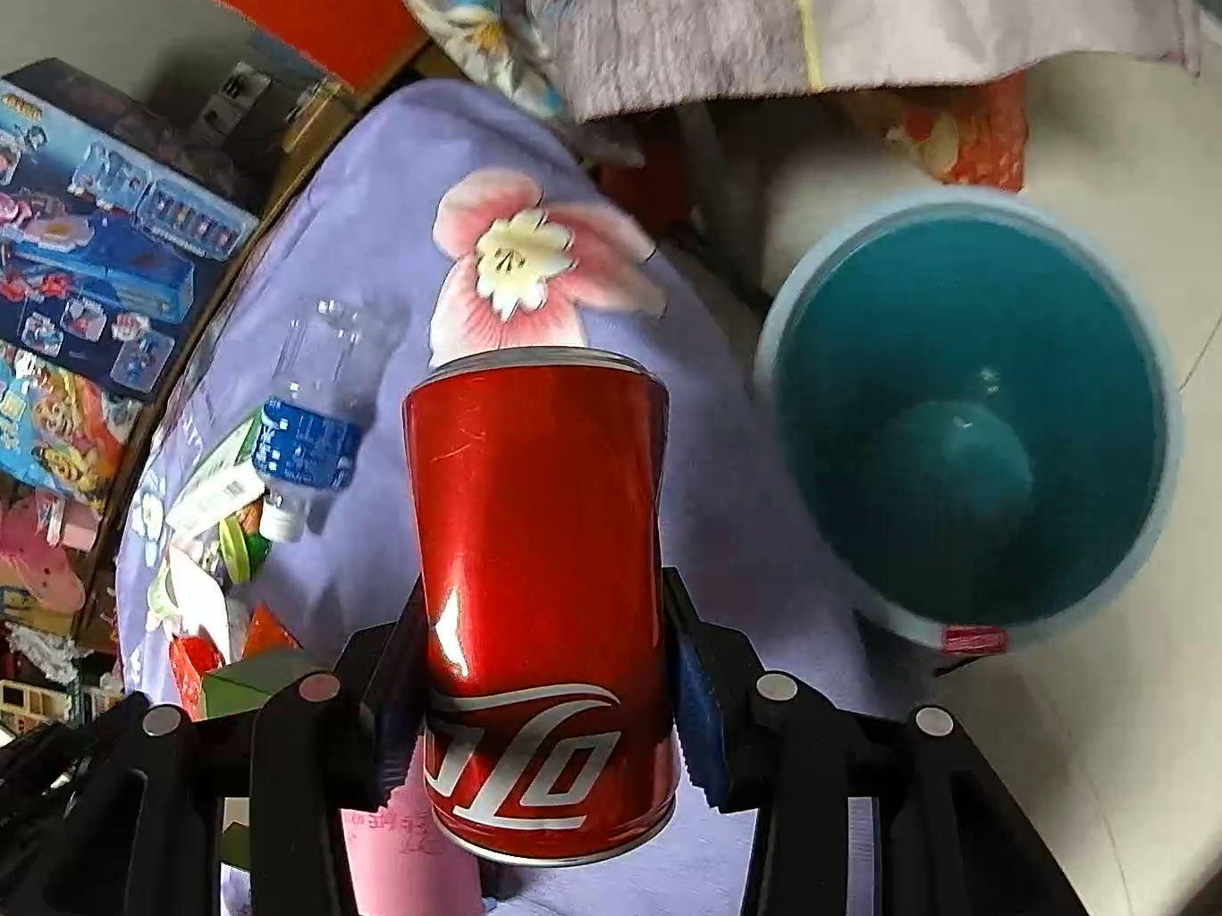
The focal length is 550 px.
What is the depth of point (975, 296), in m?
0.257
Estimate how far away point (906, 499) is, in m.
0.353
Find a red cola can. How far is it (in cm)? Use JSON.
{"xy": [544, 587], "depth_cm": 8.4}
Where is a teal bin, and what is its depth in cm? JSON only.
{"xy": [969, 426], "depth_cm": 33.6}
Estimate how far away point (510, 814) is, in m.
0.080
